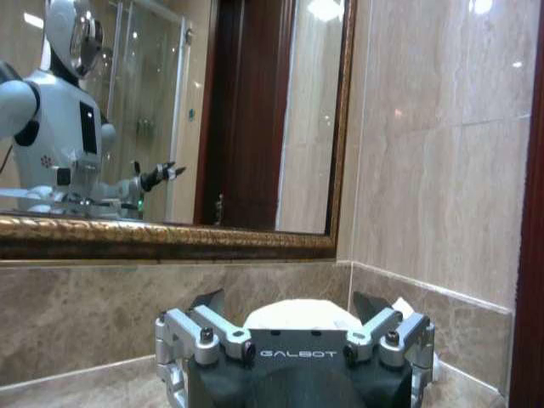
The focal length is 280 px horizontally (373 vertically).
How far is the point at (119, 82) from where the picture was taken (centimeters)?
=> 174.0 cm
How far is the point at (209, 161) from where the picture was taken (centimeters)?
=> 160.9 cm
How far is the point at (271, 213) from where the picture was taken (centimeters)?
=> 108.1 cm
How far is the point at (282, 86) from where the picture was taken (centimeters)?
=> 111.5 cm
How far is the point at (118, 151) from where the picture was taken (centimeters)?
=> 190.2 cm
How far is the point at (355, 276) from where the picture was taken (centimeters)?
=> 78.0 cm
